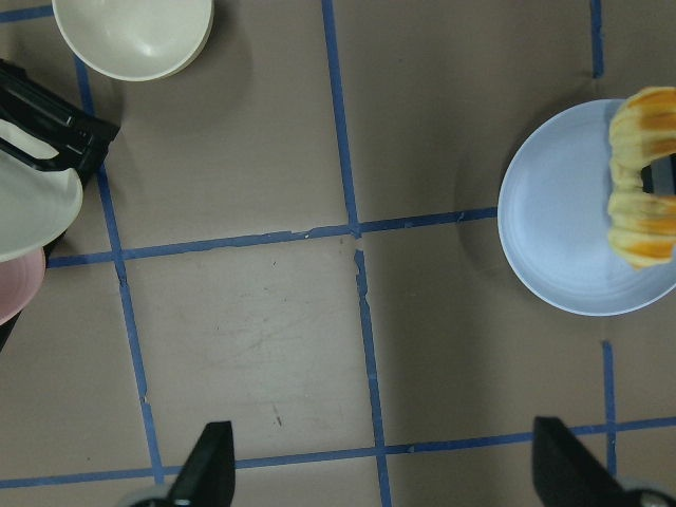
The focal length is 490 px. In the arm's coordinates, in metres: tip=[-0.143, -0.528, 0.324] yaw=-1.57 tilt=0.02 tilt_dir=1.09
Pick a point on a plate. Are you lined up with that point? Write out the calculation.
Plate: at (557, 185)
Spot straight below the gripper: (360, 277)
Offset right in the image ≈ 0.189 m
Offset up in the image ≈ 0.088 m
Image right, in the arm's axes = (cos(yaw), sin(yaw)) = (cos(-1.57), sin(-1.57)) = (0.001, -1.000)
Image up, in the arm's axes = (-sin(yaw), cos(yaw)) = (1.000, 0.001)
Move = offset right · image right + offset up · image up = 0.189 · (0.001, -1.000) + 0.088 · (1.000, 0.001) = (0.088, -0.189) m
New position = tip + move = (-0.143, -0.528) + (0.088, -0.189) = (-0.055, -0.717) m
Length of the move = √(0.088² + (-0.189)²) = 0.208 m
Lined up (within 0.02 m)? 0.208 ≥ 0.02, so no
